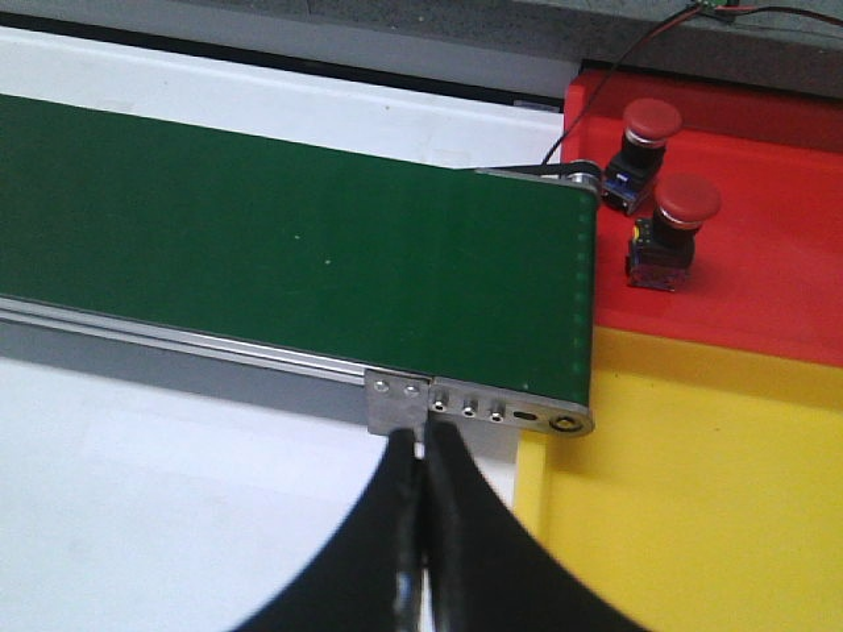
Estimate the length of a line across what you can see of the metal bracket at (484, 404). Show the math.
True size ≈ 11.2 cm
Edges: (368, 401), (588, 408)
Size in the image = √((588 − 368)² + (408 − 401)²) = 220 px
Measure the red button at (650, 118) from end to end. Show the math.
True size ≈ 3.8 cm
Edges: (624, 110), (680, 128)
Size in the image = √((680 − 624)² + (128 − 110)²) = 59 px
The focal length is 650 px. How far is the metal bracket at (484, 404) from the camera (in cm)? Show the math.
Depth = focal length × true size / size in the image = 650 × 11.2 / 220 = 33.1 cm
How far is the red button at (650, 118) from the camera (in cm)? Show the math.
Depth = focal length × true size / size in the image = 650 × 3.8 / 59 = 41.9 cm
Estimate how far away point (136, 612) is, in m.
0.32
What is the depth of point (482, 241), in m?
0.37
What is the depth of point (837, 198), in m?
0.50
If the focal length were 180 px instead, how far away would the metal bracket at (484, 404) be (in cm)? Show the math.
Depth = focal length × true size / size in the image = 180 × 11.2 / 220 = 9.2 cm
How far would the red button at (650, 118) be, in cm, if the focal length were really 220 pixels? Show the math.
Depth = focal length × true size / size in the image = 220 × 3.8 / 59 = 14.2 cm
